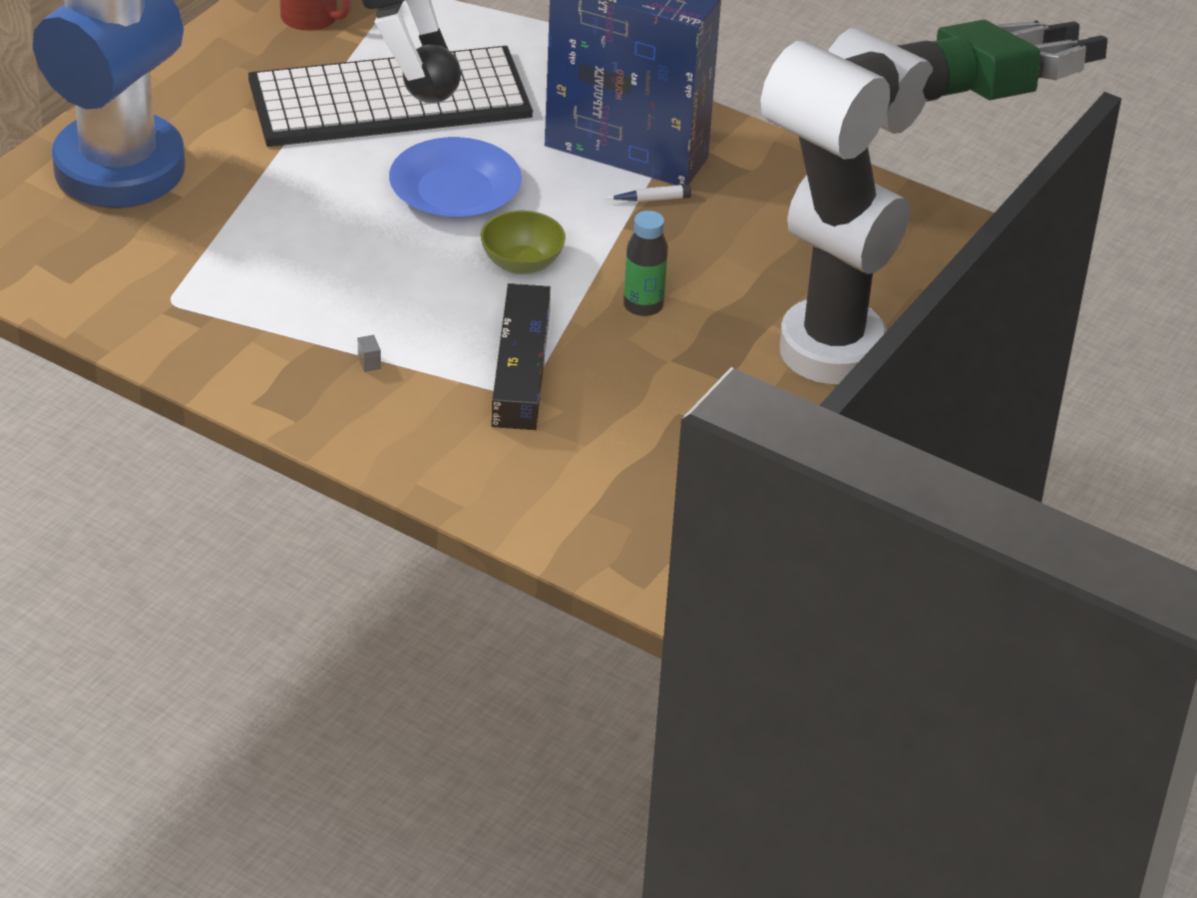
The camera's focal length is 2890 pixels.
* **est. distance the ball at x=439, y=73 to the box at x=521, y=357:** 30 centimetres
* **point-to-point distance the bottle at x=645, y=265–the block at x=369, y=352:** 30 centimetres
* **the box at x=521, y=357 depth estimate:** 288 centimetres
